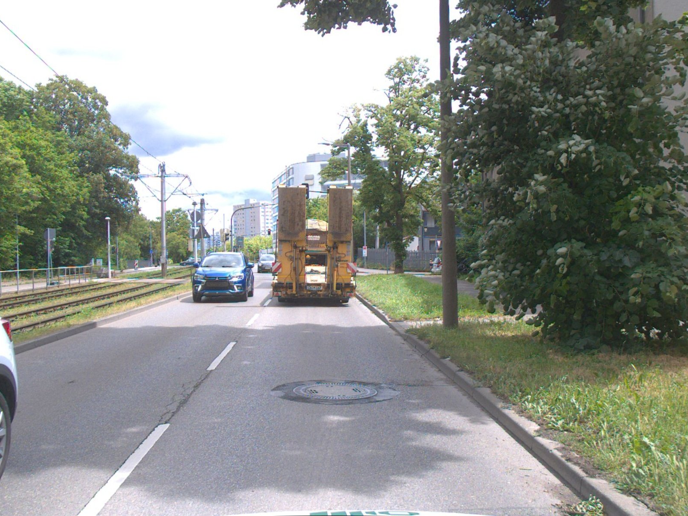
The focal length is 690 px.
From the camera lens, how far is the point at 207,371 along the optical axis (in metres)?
9.11

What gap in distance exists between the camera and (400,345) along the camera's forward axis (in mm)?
11740

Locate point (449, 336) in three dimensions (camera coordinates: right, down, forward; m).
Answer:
(1.67, 1.17, 10.96)

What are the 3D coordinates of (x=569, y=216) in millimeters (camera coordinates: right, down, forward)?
(2866, -495, 8881)

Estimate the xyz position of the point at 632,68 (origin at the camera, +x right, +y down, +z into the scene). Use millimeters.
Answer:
(3529, -2212, 8564)

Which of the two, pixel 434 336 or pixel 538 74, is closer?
pixel 538 74

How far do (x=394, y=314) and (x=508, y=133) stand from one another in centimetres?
718

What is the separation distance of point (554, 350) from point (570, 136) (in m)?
2.73

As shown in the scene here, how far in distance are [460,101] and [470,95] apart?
0.71ft

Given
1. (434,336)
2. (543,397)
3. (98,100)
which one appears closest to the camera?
(543,397)

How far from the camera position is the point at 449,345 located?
10.0 m

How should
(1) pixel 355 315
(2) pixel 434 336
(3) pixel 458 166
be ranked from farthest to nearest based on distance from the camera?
1. (1) pixel 355 315
2. (2) pixel 434 336
3. (3) pixel 458 166

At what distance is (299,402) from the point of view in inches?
285

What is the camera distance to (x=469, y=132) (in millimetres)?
10268

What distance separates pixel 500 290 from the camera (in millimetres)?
10216

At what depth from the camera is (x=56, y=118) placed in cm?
6167

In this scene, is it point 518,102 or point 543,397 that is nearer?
point 543,397

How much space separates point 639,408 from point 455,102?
17.8ft

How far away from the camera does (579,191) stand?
959 centimetres

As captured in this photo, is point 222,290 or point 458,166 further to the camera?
point 222,290

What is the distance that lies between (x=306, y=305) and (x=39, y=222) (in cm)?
4005

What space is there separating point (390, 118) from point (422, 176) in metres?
5.09

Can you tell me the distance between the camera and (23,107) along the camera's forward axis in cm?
6153
